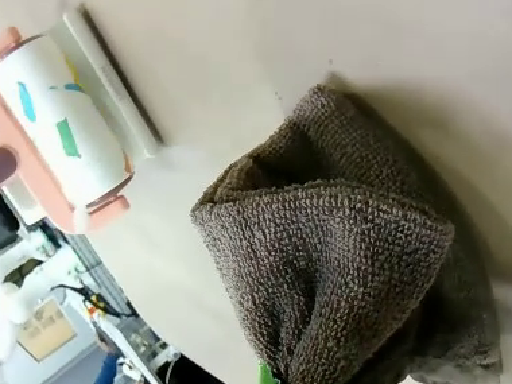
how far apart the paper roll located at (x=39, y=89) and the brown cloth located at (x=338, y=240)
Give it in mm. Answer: 196mm.
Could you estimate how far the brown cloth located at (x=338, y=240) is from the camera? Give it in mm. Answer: 119mm.
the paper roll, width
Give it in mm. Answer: 39mm.
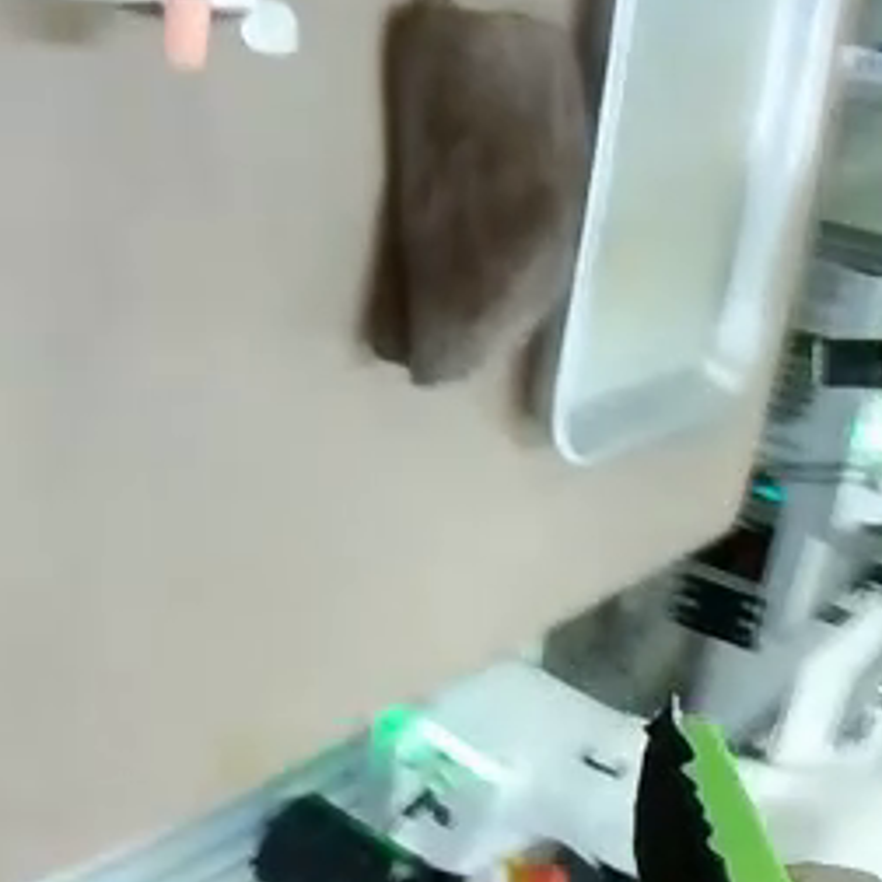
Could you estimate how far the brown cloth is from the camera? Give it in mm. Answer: 529mm.
